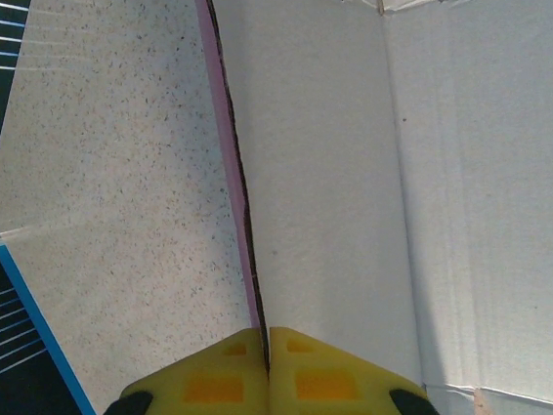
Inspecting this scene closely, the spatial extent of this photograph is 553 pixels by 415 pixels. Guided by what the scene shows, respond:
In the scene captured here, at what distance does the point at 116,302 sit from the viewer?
0.39m

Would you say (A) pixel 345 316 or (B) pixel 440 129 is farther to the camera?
(B) pixel 440 129

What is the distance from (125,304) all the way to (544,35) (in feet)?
1.26

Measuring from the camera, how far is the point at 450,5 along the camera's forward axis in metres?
0.17

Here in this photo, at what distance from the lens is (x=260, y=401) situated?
0.200ft

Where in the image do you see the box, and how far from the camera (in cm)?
(341, 165), 14.0 cm

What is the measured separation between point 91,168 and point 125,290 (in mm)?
125

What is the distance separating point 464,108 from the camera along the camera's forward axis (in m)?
0.17

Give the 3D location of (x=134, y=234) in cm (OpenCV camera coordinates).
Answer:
(-13.1, 2.5, 34.7)

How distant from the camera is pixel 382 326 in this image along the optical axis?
0.536 ft

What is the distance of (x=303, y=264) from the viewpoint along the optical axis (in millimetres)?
119

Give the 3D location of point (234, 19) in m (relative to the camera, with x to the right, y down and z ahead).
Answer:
(-0.011, -0.049, 0.099)

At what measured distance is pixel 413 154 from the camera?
19.2cm

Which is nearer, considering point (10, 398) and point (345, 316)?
point (345, 316)

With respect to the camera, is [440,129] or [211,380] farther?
[440,129]

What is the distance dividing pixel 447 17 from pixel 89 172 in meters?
0.33

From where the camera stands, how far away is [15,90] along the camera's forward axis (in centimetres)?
41.8
